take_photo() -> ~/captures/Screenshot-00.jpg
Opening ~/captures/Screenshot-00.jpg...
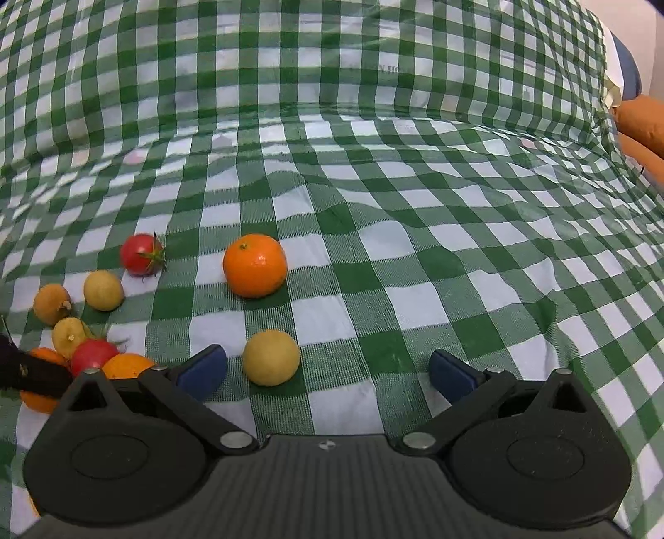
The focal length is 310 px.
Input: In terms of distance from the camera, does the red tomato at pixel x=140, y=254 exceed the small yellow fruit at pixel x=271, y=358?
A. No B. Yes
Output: B
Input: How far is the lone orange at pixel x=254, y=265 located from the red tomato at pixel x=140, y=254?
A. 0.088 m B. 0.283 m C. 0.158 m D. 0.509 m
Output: A
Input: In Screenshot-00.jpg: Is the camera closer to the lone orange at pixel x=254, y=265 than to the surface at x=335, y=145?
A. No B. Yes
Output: B
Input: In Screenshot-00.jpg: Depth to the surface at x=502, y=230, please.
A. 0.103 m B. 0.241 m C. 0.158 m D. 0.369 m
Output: B
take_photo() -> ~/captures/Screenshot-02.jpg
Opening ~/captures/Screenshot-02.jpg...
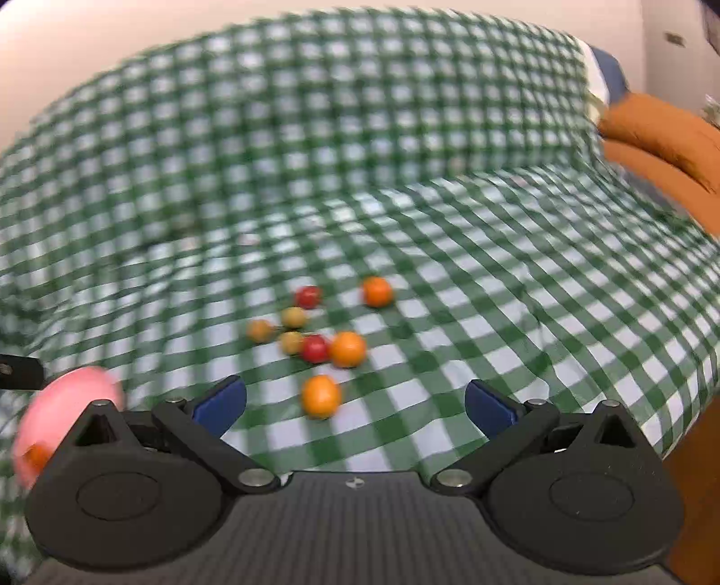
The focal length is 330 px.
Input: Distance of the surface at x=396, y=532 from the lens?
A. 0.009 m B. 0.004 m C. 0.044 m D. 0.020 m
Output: C
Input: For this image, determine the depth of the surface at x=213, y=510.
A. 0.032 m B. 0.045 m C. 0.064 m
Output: B
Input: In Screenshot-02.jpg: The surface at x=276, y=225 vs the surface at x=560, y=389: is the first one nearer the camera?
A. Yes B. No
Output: B
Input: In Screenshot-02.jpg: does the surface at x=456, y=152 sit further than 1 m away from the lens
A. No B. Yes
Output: A
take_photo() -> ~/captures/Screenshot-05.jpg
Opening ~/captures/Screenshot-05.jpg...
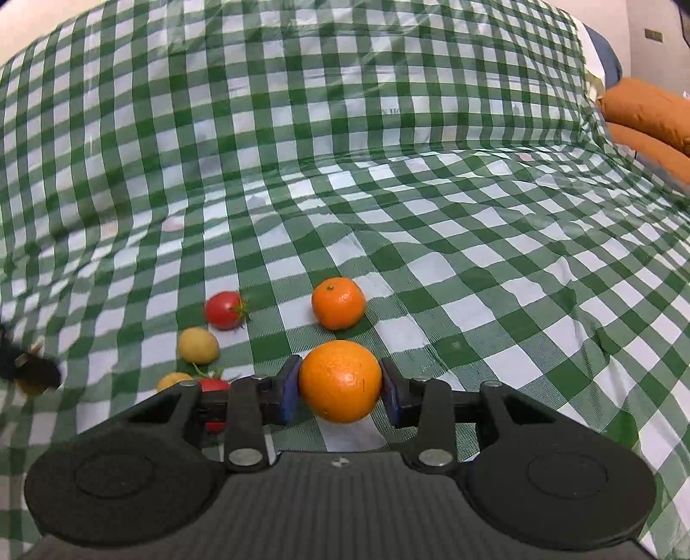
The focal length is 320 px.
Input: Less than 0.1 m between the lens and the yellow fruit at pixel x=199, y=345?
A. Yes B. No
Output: B
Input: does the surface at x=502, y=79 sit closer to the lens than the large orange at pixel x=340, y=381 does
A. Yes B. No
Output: B
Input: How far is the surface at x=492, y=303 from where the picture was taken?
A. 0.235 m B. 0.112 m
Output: A
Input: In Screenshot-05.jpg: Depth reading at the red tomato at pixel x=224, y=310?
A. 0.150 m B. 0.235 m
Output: B
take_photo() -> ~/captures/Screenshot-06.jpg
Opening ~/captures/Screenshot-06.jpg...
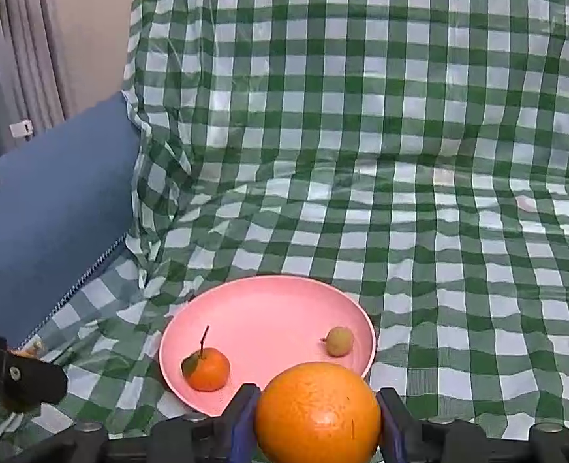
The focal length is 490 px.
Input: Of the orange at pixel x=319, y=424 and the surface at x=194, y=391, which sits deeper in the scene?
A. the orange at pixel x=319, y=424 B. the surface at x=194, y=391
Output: B
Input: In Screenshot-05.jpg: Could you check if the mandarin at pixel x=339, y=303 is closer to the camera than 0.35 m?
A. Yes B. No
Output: A
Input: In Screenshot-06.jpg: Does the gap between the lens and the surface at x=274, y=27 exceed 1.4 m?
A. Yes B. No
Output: B
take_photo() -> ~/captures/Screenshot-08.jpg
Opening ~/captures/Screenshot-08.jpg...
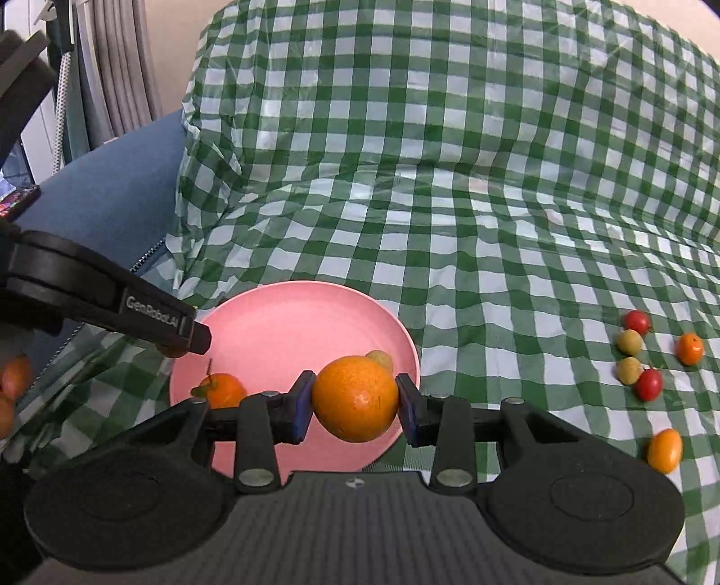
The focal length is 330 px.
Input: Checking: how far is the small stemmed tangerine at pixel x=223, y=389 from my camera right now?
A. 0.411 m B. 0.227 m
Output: B
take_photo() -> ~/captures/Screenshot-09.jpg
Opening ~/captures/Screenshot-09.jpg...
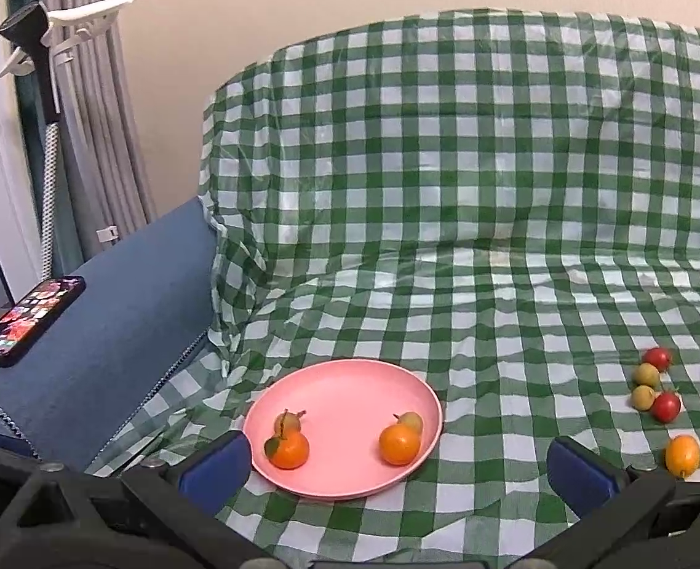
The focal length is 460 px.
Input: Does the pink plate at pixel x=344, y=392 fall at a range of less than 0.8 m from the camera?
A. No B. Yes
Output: B
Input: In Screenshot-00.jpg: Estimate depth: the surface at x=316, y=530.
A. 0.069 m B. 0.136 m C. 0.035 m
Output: C
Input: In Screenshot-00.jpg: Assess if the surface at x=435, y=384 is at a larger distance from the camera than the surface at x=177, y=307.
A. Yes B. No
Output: B
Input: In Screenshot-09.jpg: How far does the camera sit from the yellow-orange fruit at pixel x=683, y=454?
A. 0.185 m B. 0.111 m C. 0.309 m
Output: C
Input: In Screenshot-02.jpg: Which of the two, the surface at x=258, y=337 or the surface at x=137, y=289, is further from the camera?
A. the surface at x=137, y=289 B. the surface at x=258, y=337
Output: A
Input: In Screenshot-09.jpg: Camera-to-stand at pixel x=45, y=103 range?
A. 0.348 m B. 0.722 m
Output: B
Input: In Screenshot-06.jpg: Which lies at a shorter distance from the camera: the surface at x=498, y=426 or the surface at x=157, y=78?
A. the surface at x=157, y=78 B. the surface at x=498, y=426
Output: B
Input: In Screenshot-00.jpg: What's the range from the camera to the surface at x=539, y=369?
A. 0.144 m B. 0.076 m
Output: A
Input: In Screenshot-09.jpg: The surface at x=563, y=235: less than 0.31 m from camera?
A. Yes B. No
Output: B
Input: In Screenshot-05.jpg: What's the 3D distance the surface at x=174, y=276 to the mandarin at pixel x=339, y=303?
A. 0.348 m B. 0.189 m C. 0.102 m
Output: B
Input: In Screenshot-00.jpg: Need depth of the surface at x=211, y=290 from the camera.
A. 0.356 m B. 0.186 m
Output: B
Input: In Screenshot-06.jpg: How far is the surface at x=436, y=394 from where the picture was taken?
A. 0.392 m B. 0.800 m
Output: A
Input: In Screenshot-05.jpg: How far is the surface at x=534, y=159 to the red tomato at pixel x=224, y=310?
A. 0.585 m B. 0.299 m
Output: A
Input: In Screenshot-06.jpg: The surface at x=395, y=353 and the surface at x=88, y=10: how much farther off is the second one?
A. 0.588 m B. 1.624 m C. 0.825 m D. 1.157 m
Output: A
